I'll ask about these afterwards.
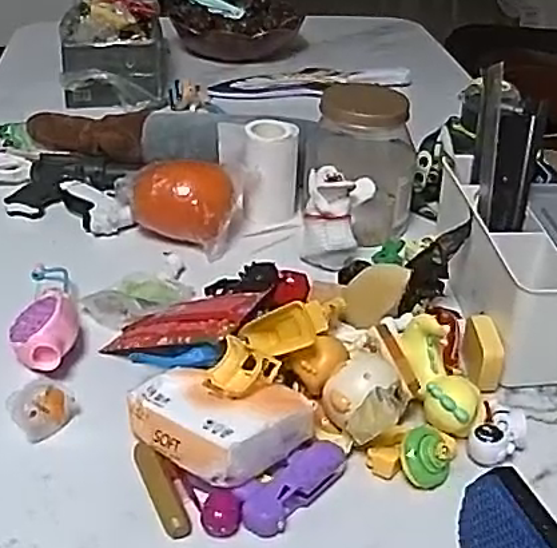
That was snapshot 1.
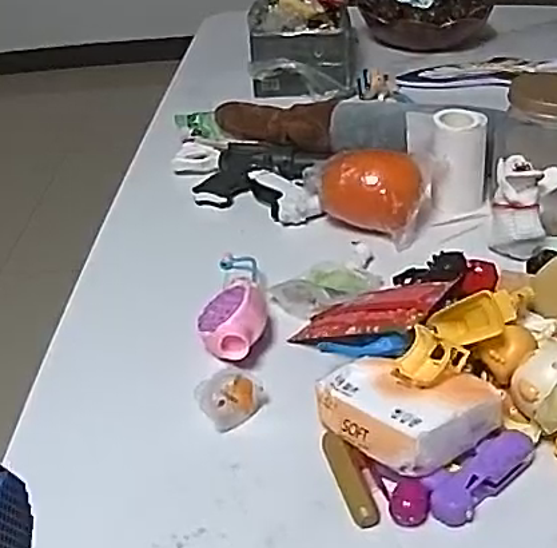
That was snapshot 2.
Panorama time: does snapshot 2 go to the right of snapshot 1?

No

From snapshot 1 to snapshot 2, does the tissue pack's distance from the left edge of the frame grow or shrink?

Grow

